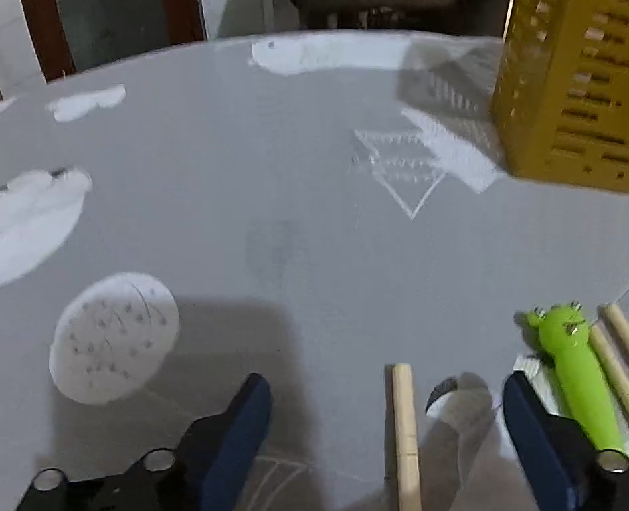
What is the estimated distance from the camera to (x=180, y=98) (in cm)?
25.5

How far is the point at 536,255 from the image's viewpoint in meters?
0.153

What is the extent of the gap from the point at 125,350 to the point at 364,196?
0.118 metres

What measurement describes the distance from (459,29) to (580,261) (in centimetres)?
108.7

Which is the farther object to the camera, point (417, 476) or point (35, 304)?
point (35, 304)

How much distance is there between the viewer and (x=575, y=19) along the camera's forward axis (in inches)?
4.76

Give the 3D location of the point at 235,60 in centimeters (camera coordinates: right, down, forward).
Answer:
(-6.3, -14.4, 28.1)

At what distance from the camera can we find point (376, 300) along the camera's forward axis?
146 mm

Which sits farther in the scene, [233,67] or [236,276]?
[233,67]

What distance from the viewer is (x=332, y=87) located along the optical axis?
0.806ft

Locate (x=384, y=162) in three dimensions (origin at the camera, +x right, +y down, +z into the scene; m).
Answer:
(0.033, -0.045, 0.194)

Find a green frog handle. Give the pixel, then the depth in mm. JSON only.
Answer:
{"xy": [575, 372], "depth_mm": 112}

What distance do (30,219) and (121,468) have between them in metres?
0.156

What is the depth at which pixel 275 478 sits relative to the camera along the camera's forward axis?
109mm

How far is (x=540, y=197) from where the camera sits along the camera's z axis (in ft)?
0.577

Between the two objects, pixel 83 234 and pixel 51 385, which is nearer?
pixel 51 385

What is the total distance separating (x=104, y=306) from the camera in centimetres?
15.3

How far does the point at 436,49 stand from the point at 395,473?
0.287 meters
